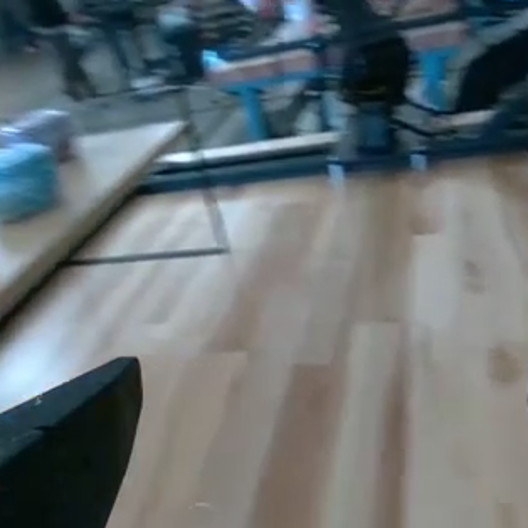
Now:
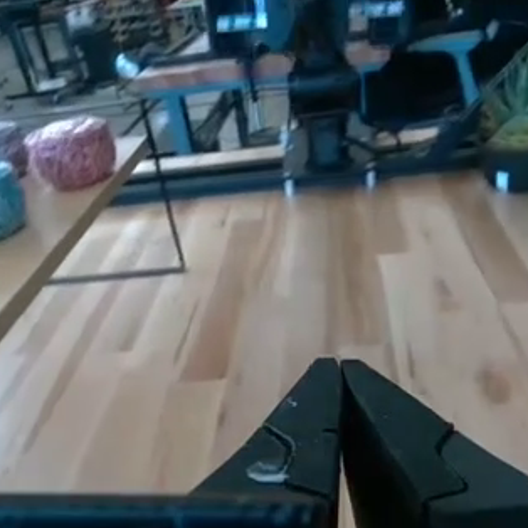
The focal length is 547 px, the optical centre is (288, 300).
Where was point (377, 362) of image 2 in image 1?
[391, 339]
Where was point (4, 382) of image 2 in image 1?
[52, 347]
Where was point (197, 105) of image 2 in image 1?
[276, 96]
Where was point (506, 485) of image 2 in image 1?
on the gripper
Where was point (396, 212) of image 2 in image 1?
[439, 195]
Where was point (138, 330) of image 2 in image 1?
[174, 304]
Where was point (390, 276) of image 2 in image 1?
[421, 257]
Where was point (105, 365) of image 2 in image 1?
[139, 335]
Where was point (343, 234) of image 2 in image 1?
[382, 216]
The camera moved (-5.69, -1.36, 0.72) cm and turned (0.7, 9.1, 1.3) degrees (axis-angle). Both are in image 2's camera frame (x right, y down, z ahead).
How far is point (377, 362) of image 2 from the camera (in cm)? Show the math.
Match in image 1: (391, 339)
Lens distortion: small
Corrected for the turn = (391, 339) rotated by (-0.7, -9.1, -1.3) degrees = (304, 344)
Disparity in x = 304 - 377 = -73 px
Pixels from centre = 304 - 288 = 16 px
Depth = (focal length × move right - pixels from centre × move ahead) / disparity = (547 × (-5.69) - 16 × 0.72) / (-73) = (-3112.43 - 11.52) / (-73) = -3123.95 / (-73) = 42.8 cm
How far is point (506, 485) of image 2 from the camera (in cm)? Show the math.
Match in image 1: it moves with the camera, so can't triangulate
Estimated depth ≈ 6.1 cm
